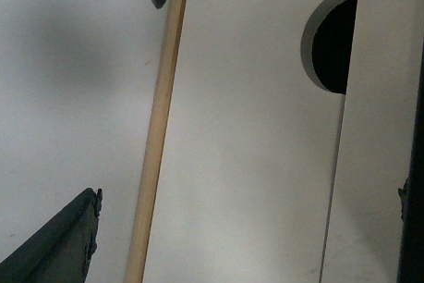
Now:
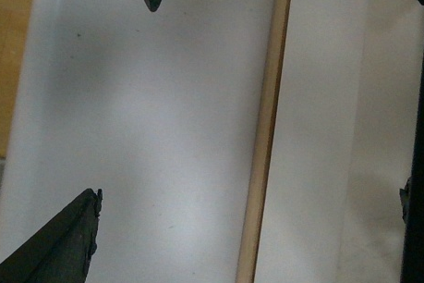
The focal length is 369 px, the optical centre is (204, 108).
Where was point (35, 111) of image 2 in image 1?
out of view
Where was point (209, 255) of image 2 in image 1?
hidden
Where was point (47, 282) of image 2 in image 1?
on the gripper
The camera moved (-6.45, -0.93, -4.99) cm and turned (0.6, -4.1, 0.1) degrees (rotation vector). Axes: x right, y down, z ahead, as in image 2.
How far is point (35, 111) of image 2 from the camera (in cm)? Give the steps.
Same point in image 1: out of view, so can't triangulate
Estimated depth ≈ 17.5 cm
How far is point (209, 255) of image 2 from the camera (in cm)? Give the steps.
Same point in image 1: hidden, so can't triangulate
Estimated depth ≈ 23.8 cm
